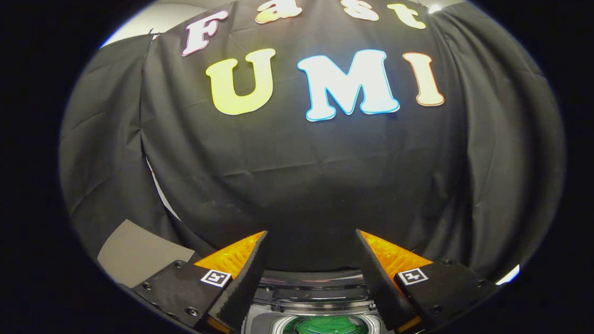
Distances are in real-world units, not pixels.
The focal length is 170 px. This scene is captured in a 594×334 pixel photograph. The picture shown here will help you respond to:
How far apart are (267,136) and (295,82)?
0.279 meters

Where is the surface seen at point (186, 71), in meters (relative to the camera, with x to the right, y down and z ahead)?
(-0.558, -0.529, 0.591)

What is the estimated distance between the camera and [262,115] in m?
0.677

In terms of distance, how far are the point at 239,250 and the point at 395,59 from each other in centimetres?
81.9

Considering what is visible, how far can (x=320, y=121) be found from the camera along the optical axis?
2.096ft

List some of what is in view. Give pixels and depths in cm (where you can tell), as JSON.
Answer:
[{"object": "washing machine", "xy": [315, 308]}, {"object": "small square black-and-white marker", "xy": [215, 277], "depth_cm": 6.6}]

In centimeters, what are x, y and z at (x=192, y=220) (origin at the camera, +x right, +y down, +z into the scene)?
(-62.8, 35.8, 85.6)

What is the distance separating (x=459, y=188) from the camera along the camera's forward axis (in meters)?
0.554

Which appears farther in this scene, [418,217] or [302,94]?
[418,217]

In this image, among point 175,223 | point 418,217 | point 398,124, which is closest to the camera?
point 398,124

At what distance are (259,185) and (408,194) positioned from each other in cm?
68.8

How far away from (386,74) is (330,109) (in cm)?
29.1

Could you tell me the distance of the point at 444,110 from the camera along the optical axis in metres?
0.541

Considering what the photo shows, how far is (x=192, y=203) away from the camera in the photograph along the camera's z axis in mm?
827

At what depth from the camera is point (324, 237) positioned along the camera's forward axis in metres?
0.793

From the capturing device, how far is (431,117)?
1.837 ft

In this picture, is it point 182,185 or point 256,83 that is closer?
point 256,83

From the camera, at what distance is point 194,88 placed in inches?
24.91
